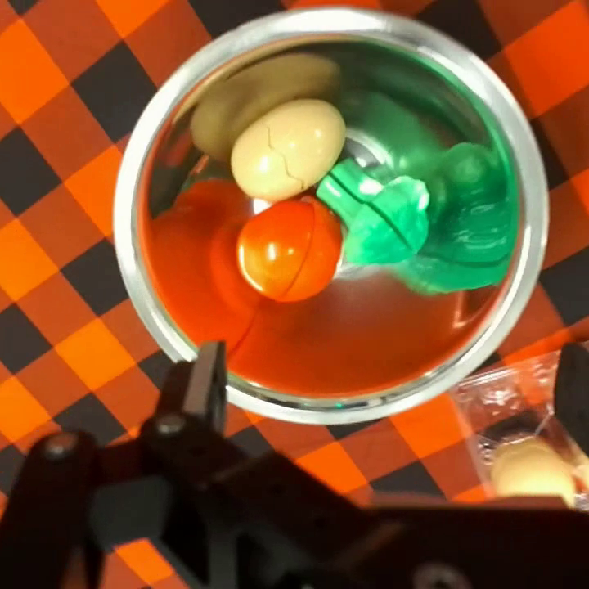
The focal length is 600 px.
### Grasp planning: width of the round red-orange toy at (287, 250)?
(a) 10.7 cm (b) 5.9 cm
(b)

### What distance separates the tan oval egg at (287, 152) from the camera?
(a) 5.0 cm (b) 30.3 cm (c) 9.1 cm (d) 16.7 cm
(b)

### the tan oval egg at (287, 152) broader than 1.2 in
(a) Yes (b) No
(a)

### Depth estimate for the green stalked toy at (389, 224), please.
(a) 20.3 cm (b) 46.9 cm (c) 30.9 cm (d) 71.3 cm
(c)

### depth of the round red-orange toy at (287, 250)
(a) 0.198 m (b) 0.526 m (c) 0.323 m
(c)

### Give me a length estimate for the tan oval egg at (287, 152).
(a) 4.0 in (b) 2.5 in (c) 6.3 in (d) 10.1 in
(b)

